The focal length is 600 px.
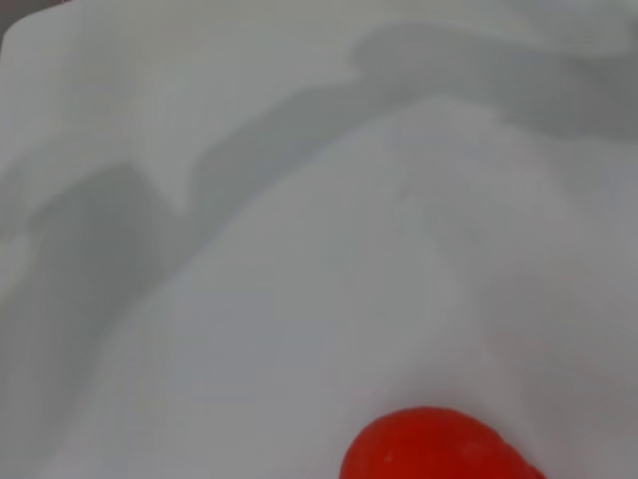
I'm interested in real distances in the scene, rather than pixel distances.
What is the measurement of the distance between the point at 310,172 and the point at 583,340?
18.4 cm

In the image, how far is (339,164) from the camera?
1.228 feet

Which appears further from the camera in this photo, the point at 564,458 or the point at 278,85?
the point at 278,85

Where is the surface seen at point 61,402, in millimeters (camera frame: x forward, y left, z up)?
(306, 132, -81)

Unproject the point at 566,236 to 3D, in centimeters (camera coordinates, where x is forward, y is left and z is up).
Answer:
(30.9, -12.2, 0.3)

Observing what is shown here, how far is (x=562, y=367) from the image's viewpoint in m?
0.266

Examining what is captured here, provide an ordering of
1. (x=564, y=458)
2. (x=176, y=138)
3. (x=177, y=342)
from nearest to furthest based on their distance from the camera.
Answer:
(x=564, y=458)
(x=177, y=342)
(x=176, y=138)

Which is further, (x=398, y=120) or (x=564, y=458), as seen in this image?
(x=398, y=120)

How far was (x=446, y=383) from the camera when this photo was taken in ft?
0.892

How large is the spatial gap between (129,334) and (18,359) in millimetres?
62

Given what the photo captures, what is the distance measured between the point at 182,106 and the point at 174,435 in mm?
251

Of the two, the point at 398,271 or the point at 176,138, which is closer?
the point at 398,271

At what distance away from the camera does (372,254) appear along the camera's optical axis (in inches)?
12.79

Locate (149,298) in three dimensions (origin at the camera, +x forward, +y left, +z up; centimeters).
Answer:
(33.7, 9.8, -3.2)

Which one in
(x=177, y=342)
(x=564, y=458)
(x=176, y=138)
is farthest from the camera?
(x=176, y=138)

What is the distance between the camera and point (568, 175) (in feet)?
1.094

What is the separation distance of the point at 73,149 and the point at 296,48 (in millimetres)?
180

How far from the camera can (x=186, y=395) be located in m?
0.294

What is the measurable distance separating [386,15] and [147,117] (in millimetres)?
196

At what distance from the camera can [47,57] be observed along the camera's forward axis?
52.7 cm

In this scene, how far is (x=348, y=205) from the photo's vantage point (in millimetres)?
352

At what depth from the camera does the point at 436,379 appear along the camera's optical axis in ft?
0.899

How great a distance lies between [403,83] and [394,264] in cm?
15.3
